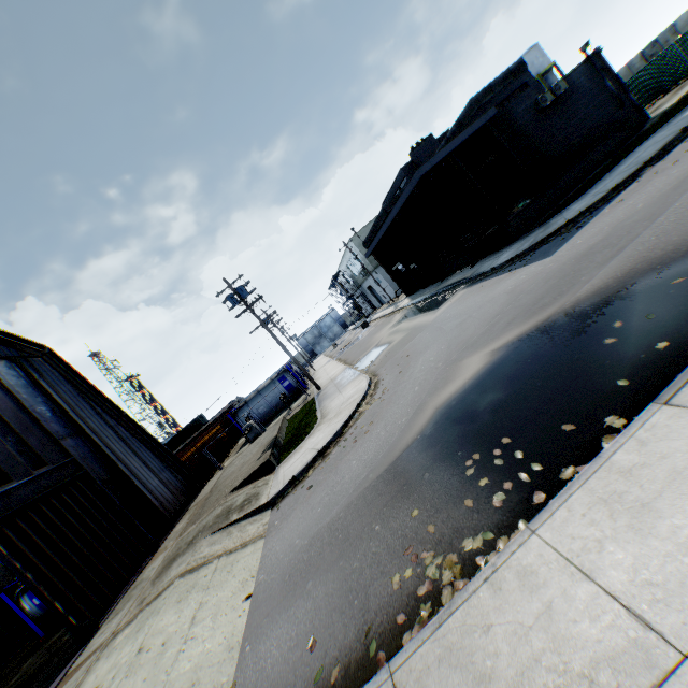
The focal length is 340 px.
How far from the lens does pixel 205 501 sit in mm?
15578

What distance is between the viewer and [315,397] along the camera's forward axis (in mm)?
22406

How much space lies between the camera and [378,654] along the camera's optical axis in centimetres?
366

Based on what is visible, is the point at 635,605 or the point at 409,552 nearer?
the point at 635,605

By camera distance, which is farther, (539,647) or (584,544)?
(584,544)

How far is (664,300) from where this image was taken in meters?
5.19

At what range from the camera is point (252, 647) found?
17.6ft

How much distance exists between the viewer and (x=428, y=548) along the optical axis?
4426 millimetres

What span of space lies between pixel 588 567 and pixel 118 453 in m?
19.4

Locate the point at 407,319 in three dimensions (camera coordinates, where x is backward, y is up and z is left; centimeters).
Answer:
(-2317, 163, -431)

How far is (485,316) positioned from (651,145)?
10.4m

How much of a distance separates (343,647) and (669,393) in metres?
4.58

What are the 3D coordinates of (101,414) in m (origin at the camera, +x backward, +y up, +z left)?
(-17.81, -3.65, 12.55)

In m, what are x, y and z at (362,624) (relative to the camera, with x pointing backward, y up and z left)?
(-4.17, -3.39, -0.23)

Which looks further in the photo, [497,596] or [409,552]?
[409,552]

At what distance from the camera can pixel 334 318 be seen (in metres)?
79.7

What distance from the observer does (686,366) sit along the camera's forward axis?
392cm

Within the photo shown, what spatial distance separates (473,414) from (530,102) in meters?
20.5

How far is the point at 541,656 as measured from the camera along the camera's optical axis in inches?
97.3

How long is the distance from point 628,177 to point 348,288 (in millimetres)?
51519

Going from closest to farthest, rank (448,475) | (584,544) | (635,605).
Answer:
(635,605), (584,544), (448,475)

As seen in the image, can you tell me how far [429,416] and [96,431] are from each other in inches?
653

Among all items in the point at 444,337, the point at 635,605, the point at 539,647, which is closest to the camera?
the point at 635,605
